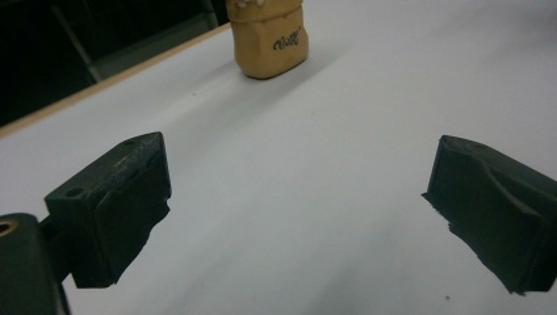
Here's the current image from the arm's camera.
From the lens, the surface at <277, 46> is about 29 cm away.
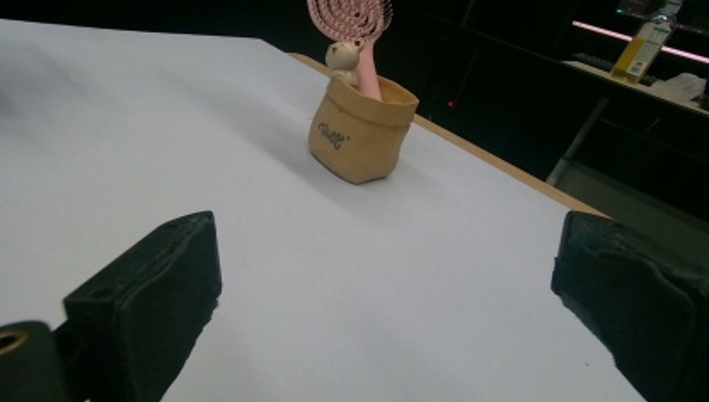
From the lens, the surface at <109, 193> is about 23 cm away.
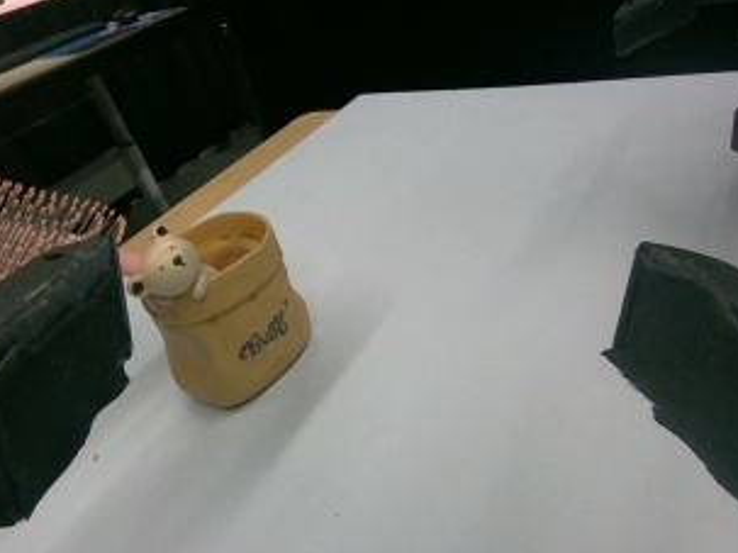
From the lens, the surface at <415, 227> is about 39 cm away.
